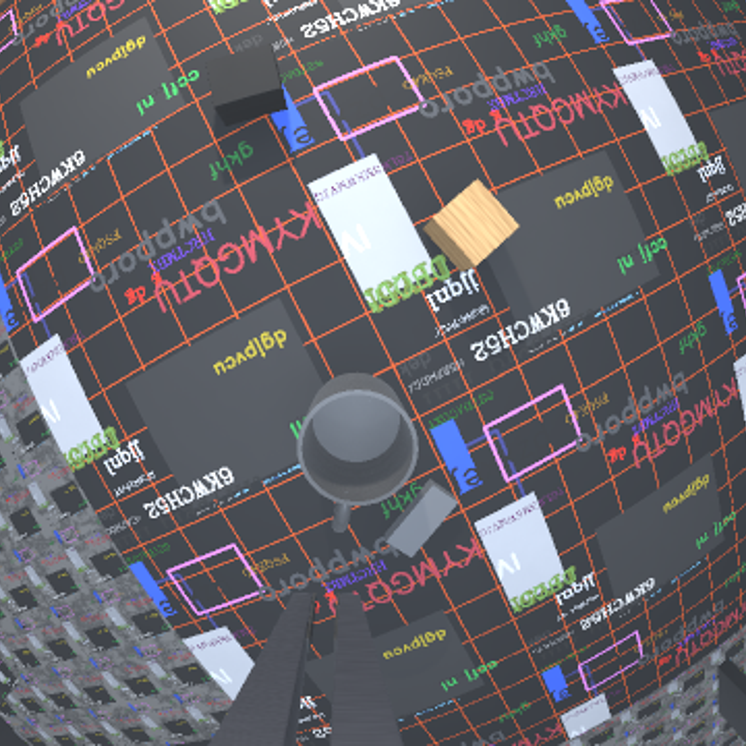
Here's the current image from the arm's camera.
Work out how much the end effector should move sideways and vertically to point at the block near 245,85. (Unit: inches) Round it. Use a full sentence.
Answer:
Centering the claw on the block near 245,85 means moving it 3in left and 11in up.
If I wanted my jaws lined up with the block near 471,226, how far would I slide sideways? (Unit: inches) Round it. Use a full sentence.
Answer:
I need to move sideways to line up with the block near 471,226, and the move is 4in right.
Where do I need to move, side to side and up and down, to be pointing at the surface at 488,653? (Unit: inches) Round it. Use a full sentence.
Answer:
The lateral and vertical move bringing the gripper in line with the surface at 488,653 is 6in right and 10in down.
how far do the fingers have to go forward to get to the block near 471,226
(Unit: inches) Round it. Use a full sentence.
Answer:
The gripper's remaining advance to be level with the block near 471,226 is 8in.
I'm aiming for the block near 421,519: left or right from here? Use a full sentence.
Answer:
In this image, the block near 421,519 sits on the gripper's right.
To point the jaws dead-on at the surface at 164,65, how much should they move horizontally and vertically in the gripper's frame? (Unit: inches) Round it. Use a full sentence.
Answer:
Lining up the fingers on the surface at 164,65 means moving them 7in left and 13in up.
How far must the arm move sideways so the gripper is aligned with the surface at 108,461? (Unit: inches) Round it. Use a full sentence.
Answer:
Compared with the fingertips, the surface at 108,461 sits off to the side by 9in left.
In the wrist cam, what up/down offset separates the end effector's pointing axis from the block near 471,226? (Unit: inches) Round it. Use a full sentence.
Answer:
In end-effector coordinates, the vertical delta from the gripper's pointing axis to the block near 471,226 is 6in up.
